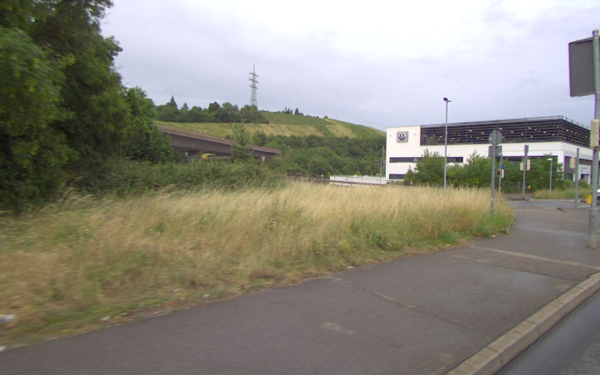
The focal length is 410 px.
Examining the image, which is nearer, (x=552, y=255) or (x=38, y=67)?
(x=38, y=67)

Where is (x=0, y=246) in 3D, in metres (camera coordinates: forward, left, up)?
(5.63, 4.26, -0.81)

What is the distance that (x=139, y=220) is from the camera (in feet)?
29.2

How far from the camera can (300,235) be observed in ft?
22.2

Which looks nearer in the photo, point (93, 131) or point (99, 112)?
point (99, 112)

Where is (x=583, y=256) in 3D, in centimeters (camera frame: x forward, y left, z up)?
(839, -544, -128)

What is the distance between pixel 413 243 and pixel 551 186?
55.4 meters

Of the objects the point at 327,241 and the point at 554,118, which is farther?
the point at 554,118

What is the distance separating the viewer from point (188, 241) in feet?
23.3

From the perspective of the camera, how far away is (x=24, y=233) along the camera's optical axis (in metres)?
6.35

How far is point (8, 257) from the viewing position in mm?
5075

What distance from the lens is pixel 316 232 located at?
6880mm

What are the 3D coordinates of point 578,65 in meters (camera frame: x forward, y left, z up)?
(10.05, -6.48, 2.74)

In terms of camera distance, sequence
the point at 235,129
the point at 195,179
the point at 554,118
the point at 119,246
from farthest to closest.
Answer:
the point at 554,118 → the point at 235,129 → the point at 195,179 → the point at 119,246

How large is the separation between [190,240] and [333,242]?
2501mm

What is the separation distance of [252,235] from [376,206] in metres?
3.38

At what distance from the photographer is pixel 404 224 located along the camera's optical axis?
8.43 meters

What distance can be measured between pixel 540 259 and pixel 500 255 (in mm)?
636

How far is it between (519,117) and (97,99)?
84676mm

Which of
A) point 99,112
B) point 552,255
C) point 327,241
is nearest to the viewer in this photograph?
point 327,241

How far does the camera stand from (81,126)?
45.3ft

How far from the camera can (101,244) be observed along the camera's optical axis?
19.9 ft

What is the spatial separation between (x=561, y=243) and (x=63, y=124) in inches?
569
